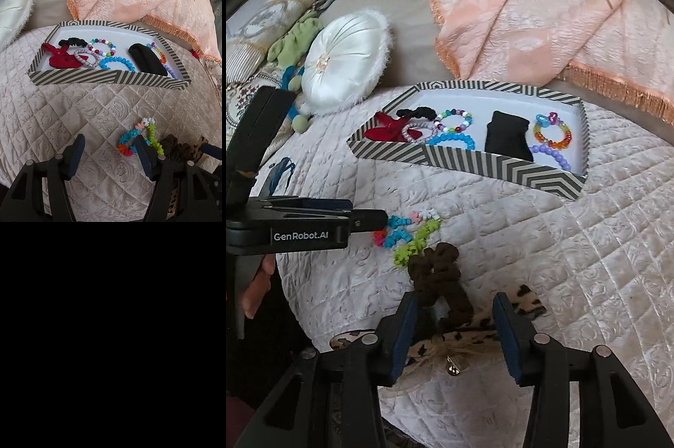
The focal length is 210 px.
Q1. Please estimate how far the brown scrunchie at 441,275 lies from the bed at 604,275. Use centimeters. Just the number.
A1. 14.4

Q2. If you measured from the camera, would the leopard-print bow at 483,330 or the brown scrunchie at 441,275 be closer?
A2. leopard-print bow

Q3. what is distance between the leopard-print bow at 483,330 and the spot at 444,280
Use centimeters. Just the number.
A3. 4.7

